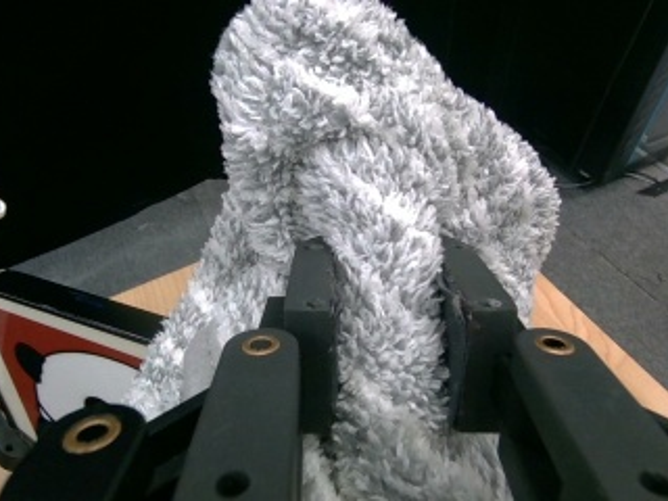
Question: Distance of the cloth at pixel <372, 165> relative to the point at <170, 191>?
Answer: 1.378 m.

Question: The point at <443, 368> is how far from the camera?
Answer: 0.089 m.

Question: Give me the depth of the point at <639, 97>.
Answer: 1.163 m.

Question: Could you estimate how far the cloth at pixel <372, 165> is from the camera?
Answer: 0.092 m.

